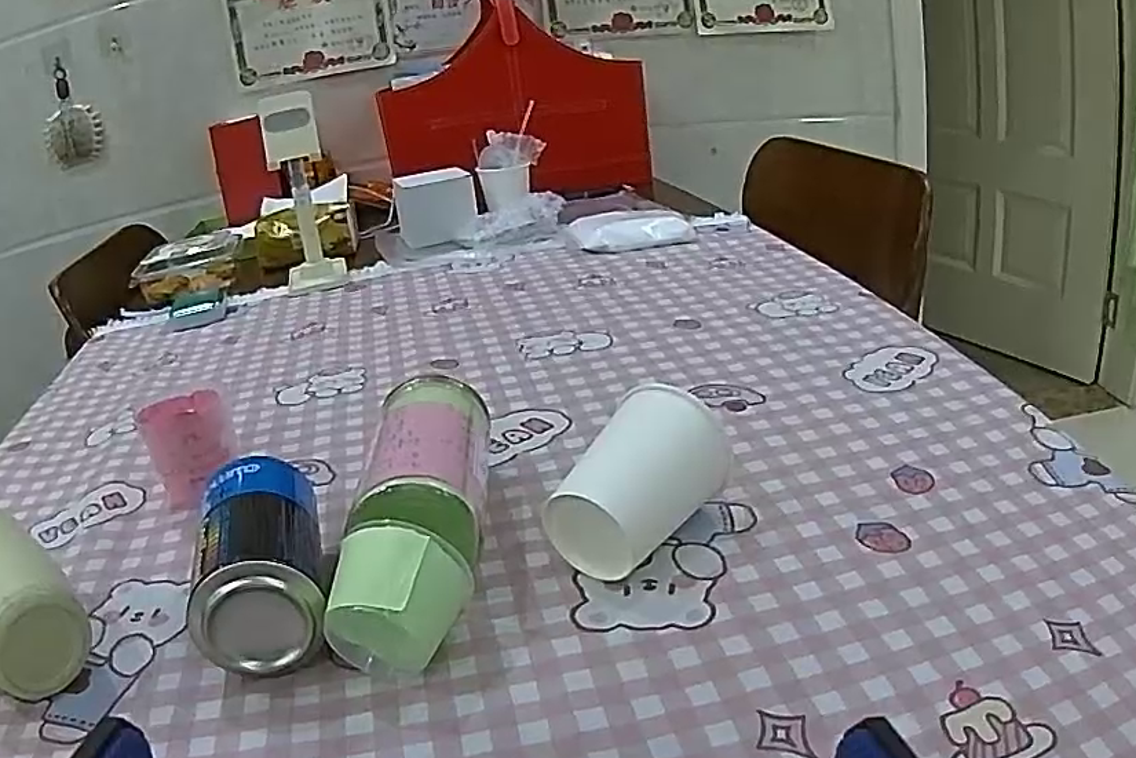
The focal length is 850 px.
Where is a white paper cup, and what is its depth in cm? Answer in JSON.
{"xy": [657, 458], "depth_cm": 41.2}
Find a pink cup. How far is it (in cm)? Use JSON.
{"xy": [190, 433], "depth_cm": 51.7}
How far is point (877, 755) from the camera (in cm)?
9.8
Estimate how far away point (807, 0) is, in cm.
136.0
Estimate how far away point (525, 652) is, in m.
0.384
